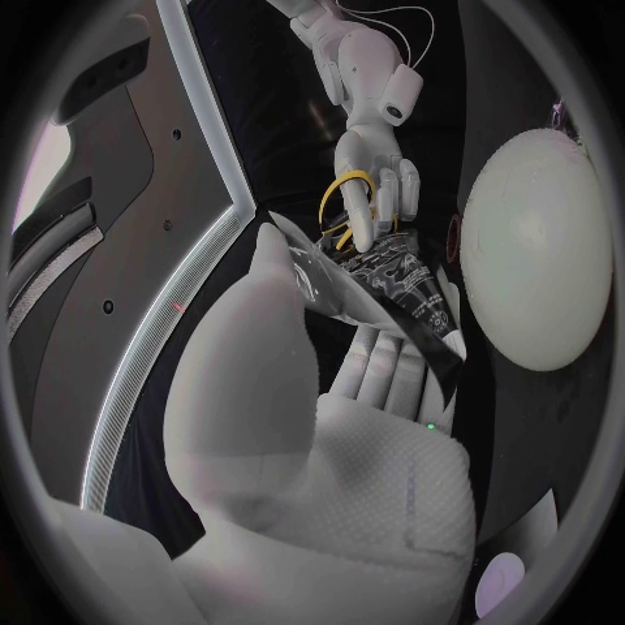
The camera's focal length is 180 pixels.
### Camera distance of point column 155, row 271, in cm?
85.5

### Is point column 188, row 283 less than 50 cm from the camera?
nope

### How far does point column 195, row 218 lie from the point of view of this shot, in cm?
104.0

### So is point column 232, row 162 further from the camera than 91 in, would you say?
nope

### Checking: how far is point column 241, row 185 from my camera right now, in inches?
49.7

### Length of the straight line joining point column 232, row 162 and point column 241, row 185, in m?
0.178

